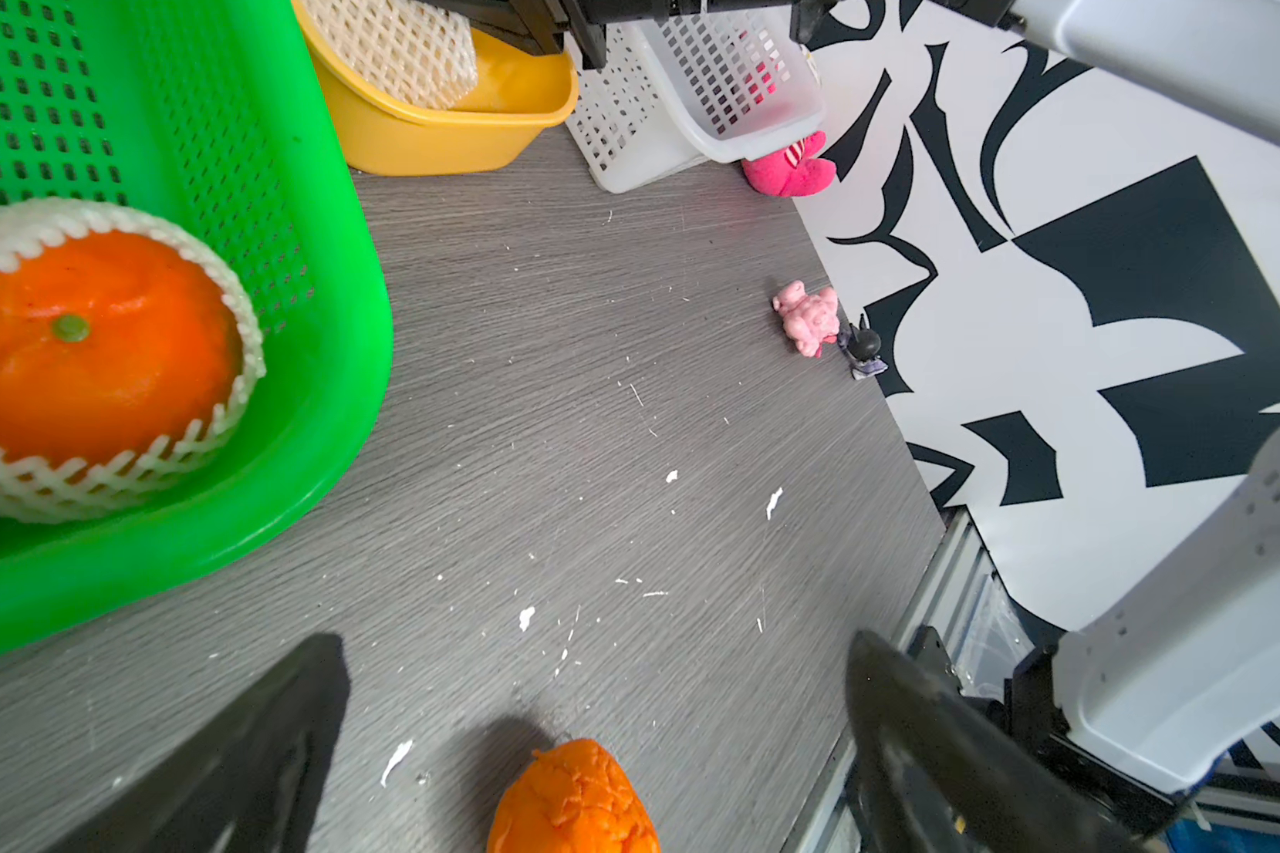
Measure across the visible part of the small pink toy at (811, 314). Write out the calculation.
Actual span ≈ 6.7 cm
Edge pixels: (790, 284), (832, 342)
Span in pixels = sqrt((832 - 790)^2 + (342 - 284)^2) = 72 px
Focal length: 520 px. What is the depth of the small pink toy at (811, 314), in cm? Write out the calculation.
Depth = focal length * actual span / span in pixels = 520 * 6.7 / 72 = 48.4 cm
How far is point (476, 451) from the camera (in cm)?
27.2
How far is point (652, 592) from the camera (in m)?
0.312
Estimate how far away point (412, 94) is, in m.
0.279
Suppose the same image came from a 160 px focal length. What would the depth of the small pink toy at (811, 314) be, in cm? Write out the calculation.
Depth = focal length * actual span / span in pixels = 160 * 6.7 / 72 = 14.9 cm
